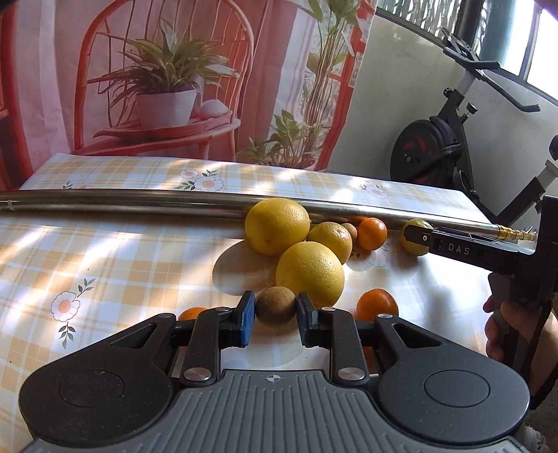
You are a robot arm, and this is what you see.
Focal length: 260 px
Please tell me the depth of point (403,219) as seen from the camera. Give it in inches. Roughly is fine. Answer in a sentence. Point (403,219) is at a depth of 12 in.
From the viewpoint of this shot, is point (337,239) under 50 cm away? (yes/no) Yes.
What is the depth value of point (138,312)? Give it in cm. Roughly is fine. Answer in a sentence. Along the camera's viewing axis, point (138,312) is 18 cm out.
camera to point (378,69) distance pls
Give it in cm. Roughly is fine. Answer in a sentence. Point (378,69) is at a depth of 106 cm.
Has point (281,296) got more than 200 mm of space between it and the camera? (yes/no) No.
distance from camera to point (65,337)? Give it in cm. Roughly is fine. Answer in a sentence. In camera coordinates, point (65,337) has a depth of 14 cm.
